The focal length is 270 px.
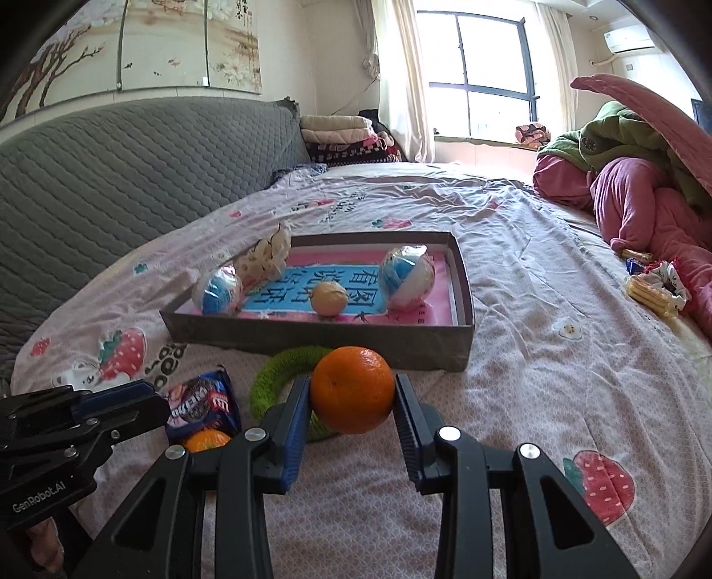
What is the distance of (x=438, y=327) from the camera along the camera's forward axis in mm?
170

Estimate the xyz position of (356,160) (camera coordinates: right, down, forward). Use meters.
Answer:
(0.023, -1.097, 1.773)

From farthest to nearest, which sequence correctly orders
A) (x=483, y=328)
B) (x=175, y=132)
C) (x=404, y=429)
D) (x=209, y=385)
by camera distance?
(x=175, y=132), (x=483, y=328), (x=209, y=385), (x=404, y=429)

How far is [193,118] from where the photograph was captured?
77.3 centimetres

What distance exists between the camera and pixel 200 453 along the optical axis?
0.230ft

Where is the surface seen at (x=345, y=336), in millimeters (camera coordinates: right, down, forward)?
(-6, 17, 189)

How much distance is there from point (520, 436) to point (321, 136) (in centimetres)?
207.8

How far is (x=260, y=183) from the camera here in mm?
1230

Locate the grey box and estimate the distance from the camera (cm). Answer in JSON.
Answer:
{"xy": [312, 339], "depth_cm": 19.7}

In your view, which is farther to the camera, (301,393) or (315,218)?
(315,218)

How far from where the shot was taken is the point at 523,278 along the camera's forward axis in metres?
0.28

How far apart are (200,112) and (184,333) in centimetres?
115.4

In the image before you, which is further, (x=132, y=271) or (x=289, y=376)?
(x=132, y=271)

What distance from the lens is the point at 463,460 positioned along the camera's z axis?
0.07 meters

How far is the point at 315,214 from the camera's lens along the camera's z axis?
23.31 inches

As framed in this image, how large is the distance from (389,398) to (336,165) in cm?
204.0

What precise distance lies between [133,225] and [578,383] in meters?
1.02

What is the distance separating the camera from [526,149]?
6.757ft

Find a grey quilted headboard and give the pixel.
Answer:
(111, 178)
